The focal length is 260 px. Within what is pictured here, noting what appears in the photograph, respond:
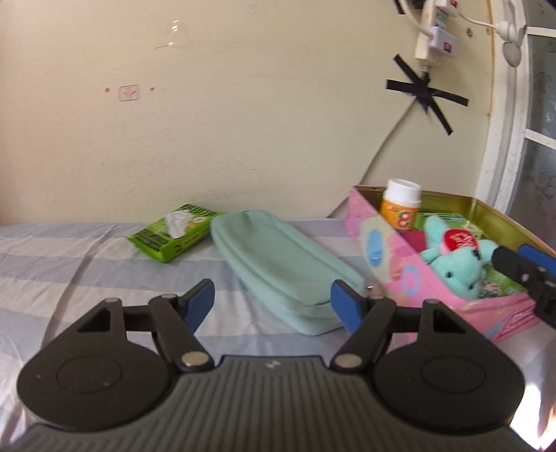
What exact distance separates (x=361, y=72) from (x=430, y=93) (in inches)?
6.30

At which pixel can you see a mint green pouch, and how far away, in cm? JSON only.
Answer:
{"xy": [278, 260], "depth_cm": 29.6}

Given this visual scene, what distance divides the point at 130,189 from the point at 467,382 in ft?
1.507

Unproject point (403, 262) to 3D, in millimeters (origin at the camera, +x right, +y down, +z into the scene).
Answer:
(131, 38, 233)

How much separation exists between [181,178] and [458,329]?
0.406 meters

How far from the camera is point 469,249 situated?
192 millimetres

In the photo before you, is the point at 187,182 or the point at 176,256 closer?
the point at 176,256

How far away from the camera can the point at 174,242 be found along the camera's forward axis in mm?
314

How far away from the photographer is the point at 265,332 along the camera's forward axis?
0.220 meters

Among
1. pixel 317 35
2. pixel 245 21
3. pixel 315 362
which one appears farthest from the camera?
pixel 317 35

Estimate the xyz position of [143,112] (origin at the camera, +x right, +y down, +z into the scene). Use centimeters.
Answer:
(-19.7, -17.1, 33.7)

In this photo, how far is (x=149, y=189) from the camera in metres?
0.395

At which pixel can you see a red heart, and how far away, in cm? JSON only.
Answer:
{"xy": [460, 239], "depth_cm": 21.6}

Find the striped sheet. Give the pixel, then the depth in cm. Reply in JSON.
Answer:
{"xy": [69, 264], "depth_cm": 27.6}

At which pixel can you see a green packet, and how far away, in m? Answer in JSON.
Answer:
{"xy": [176, 231], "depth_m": 0.336}

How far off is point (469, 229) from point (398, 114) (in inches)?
9.83

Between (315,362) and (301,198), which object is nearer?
(315,362)

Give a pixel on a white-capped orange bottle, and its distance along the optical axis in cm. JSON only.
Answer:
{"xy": [400, 208], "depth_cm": 29.9}

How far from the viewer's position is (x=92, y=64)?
278mm

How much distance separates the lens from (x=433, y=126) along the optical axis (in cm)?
42.2

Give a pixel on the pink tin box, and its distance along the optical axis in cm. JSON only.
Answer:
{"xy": [399, 274], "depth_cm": 23.9}

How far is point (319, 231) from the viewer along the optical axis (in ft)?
1.363

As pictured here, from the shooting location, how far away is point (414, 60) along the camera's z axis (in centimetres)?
35.4
